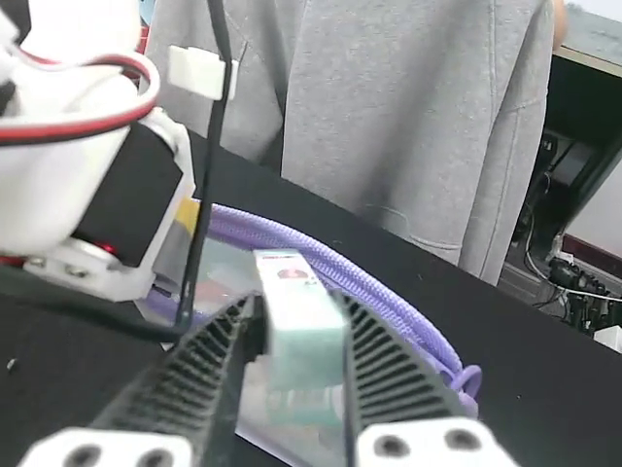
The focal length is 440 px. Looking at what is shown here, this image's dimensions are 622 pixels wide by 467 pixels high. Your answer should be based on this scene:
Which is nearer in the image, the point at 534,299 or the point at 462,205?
the point at 462,205

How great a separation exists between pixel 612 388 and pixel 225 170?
40.2 cm

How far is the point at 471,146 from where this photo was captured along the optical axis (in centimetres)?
50.6

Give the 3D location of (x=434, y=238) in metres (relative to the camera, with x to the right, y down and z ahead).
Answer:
(0.167, 0.012, 0.571)

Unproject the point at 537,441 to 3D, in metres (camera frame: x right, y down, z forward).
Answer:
(0.170, 0.155, 0.323)

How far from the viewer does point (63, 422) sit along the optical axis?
28.0 centimetres

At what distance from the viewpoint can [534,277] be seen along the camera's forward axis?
1.368 m

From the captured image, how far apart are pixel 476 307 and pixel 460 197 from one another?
183mm

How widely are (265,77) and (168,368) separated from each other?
51.1cm

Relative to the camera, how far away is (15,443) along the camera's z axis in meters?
0.267

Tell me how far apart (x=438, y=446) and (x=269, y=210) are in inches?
14.50

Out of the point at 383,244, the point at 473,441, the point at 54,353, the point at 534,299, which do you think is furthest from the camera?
the point at 534,299

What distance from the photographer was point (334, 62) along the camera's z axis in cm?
50.1

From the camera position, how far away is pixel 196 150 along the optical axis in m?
0.489

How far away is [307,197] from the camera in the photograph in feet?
1.498

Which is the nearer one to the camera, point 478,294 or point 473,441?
point 473,441

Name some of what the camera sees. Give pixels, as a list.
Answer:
- green block (290,278)

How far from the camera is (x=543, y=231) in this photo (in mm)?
1474
